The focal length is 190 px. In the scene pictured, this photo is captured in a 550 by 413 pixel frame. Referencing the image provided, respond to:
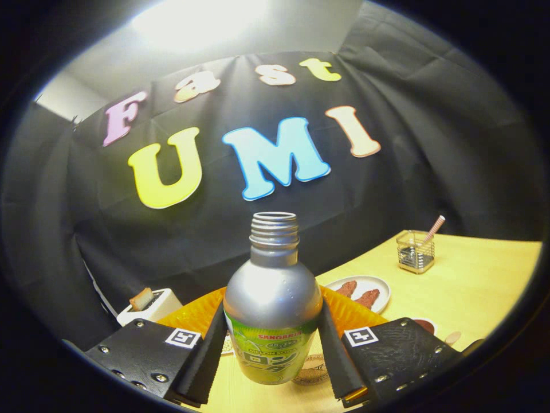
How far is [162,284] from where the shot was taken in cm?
51.9

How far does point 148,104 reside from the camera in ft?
1.94

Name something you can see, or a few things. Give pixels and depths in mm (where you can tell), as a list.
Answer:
- glass holder (415, 251)
- orange plate (193, 315): 88 mm
- white toaster (150, 306): 287 mm
- yellow table (474, 292)
- silver metal bottle (272, 298): 88 mm
- white plate (380, 287): 330 mm

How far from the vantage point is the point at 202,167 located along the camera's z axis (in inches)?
22.97

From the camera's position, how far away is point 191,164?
0.58m

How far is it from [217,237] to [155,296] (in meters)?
0.29

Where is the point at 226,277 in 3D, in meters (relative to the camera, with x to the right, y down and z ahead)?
(-0.157, 0.262, 0.556)

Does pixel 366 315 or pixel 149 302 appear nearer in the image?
pixel 366 315

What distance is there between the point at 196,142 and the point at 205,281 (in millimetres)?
551

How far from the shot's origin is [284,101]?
665 mm

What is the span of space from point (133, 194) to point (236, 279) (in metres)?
0.66

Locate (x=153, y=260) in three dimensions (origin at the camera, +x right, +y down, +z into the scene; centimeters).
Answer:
(-41.7, 20.7, 52.4)

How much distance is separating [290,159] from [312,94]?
42.0 centimetres

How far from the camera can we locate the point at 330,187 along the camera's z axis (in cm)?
63.8

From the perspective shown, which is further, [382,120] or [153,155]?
[382,120]

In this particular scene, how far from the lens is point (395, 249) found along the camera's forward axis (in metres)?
0.49

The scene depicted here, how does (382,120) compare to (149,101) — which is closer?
(149,101)

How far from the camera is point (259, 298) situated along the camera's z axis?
0.09m
